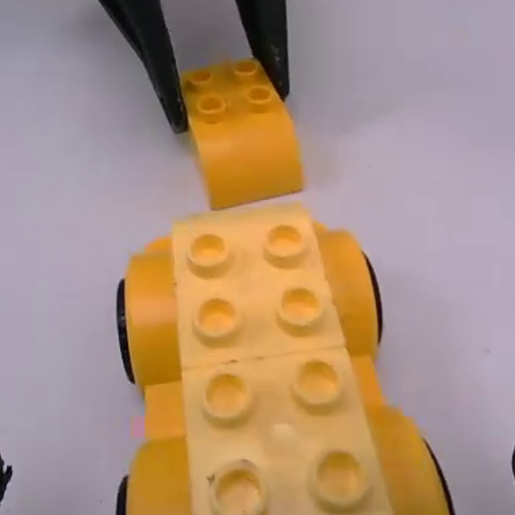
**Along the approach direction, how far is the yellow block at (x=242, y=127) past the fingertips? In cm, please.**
About 10.1 cm, forward only.

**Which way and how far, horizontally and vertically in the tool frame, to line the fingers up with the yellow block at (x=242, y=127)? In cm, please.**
Shift 0.5 cm left and 3.3 cm up.

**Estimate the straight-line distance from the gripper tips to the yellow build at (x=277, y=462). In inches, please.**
Estimated at 0.3 in.

